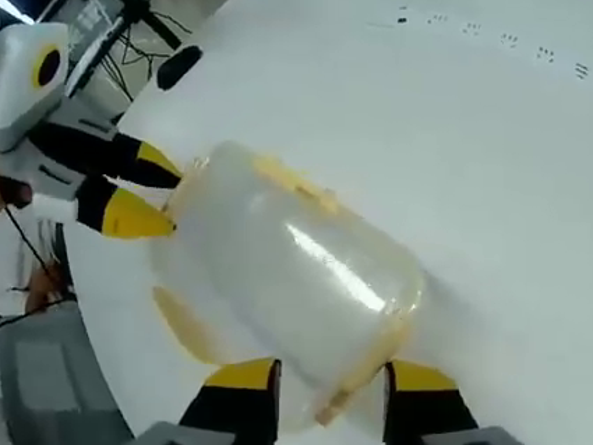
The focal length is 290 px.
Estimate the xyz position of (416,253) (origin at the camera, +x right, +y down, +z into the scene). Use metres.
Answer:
(0.081, 0.021, 0.188)

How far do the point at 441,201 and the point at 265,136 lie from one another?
18.4 centimetres

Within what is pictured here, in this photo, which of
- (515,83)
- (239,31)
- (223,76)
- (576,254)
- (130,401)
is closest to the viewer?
(576,254)

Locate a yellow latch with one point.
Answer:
(345, 392)

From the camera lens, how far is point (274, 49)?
13.86 inches

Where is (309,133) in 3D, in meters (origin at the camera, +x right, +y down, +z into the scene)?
(0.011, -0.084, 0.267)

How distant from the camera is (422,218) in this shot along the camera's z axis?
0.635ft

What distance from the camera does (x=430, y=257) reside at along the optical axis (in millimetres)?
182

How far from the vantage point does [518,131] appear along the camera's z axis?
0.574 feet

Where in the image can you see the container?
[295, 267]

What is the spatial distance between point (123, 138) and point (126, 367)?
0.883 ft

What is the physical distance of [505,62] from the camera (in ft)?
0.640

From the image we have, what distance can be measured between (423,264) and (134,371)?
32.8 centimetres

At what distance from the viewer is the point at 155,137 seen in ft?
1.355

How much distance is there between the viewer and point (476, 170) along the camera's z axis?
18.4 cm

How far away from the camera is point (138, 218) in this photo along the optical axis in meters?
0.162

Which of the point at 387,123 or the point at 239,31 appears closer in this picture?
the point at 387,123

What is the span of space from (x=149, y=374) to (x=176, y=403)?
0.051 metres

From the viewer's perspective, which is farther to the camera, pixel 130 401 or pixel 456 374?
pixel 130 401
